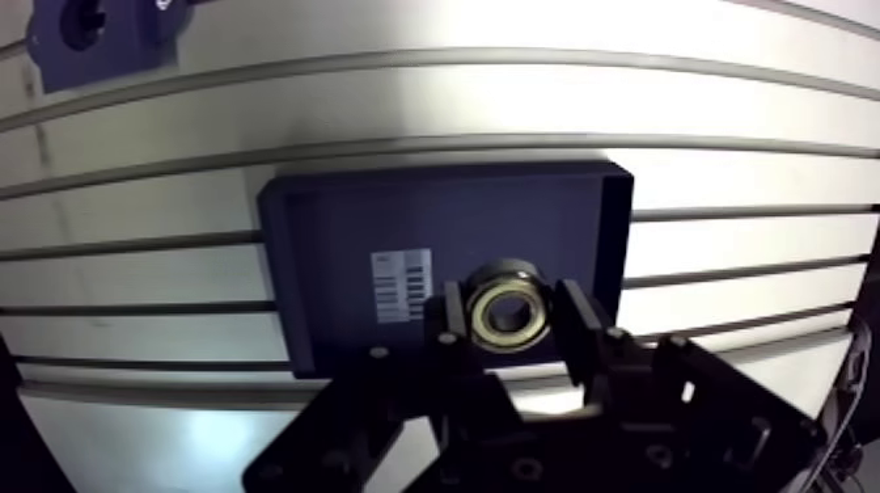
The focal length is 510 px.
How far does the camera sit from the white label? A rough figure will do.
307 mm

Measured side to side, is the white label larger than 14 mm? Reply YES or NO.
YES

